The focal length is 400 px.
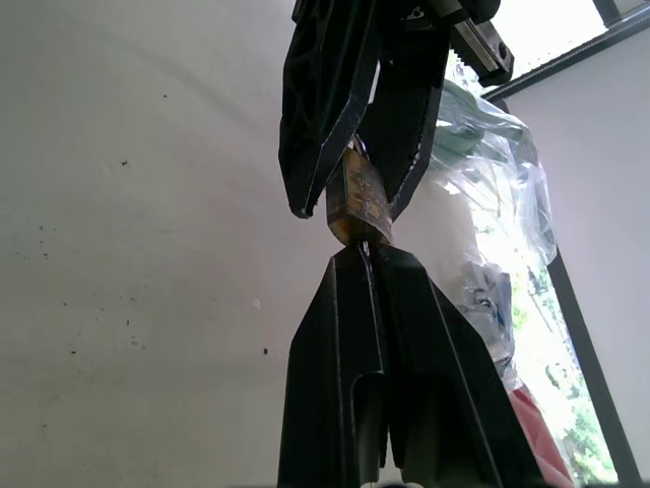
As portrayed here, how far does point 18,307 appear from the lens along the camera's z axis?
0.422ft

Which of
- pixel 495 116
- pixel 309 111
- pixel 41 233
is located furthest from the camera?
pixel 495 116

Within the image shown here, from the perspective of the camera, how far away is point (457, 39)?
131mm

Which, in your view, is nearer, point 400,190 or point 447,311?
point 447,311

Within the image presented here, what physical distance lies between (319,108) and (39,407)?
0.126m

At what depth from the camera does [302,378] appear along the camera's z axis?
6.1 centimetres

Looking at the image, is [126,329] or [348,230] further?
[126,329]

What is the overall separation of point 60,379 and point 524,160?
51.5cm

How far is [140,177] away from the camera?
0.180 meters

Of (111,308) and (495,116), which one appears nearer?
(111,308)

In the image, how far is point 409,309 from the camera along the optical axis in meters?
0.067

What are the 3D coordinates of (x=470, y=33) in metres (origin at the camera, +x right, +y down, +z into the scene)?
(0.049, -0.068, 0.128)

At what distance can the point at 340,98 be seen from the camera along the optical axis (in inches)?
3.89

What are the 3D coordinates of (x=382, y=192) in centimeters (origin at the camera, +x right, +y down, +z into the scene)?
(1.6, -1.3, 10.6)

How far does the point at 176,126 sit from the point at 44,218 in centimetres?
8.5

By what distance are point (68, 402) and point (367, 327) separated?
120mm

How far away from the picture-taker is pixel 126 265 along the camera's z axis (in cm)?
16.1

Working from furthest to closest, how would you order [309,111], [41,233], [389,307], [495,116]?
[495,116] → [41,233] → [309,111] → [389,307]

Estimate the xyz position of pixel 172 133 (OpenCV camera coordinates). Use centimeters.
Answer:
(-7.6, -5.6, 20.1)

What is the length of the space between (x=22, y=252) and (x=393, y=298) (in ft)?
0.435

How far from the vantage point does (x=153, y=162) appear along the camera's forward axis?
0.188 meters

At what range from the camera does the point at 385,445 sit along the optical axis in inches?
2.43

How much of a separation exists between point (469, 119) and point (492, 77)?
35.9 centimetres
